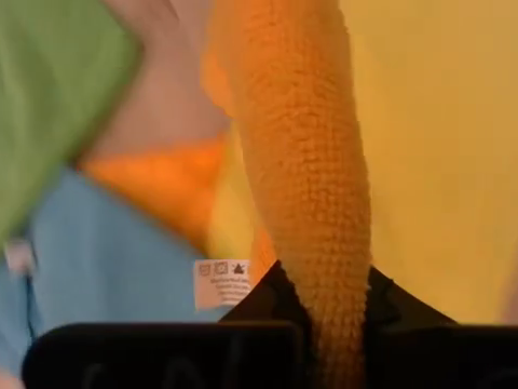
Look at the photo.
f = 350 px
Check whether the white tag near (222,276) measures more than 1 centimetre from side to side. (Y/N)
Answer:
Y
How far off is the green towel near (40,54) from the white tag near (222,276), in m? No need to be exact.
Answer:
Best guess: 0.21 metres.
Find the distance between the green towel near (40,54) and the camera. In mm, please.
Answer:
Estimated at 254 millimetres.
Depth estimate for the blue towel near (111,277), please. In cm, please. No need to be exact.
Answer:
Depth: 23 centimetres.
